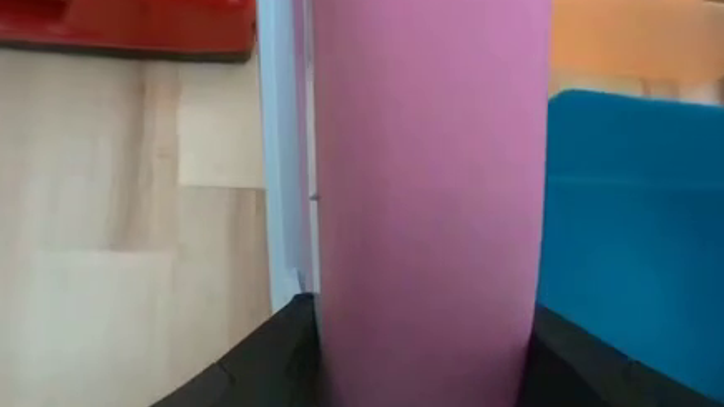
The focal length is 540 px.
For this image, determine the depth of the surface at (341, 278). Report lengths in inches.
About 3.0 in.

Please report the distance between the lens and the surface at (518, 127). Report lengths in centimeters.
About 7.2 cm from the camera.

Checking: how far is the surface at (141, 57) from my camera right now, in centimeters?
Looks like 21.7 cm.

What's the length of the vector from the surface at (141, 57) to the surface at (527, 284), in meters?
Close to 0.192 m.

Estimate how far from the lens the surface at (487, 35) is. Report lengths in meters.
Close to 0.070 m.

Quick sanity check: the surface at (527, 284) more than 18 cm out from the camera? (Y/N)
N

